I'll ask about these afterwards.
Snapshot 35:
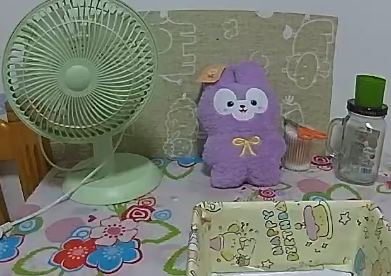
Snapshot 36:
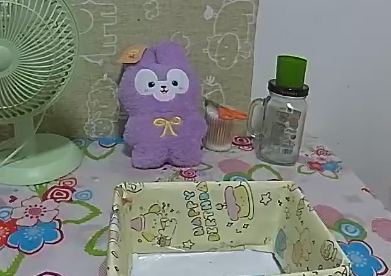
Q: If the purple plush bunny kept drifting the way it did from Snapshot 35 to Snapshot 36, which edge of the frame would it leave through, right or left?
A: left
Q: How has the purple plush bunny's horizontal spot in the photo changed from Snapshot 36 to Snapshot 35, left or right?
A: right
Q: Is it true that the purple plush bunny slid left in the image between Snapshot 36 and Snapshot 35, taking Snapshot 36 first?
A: no
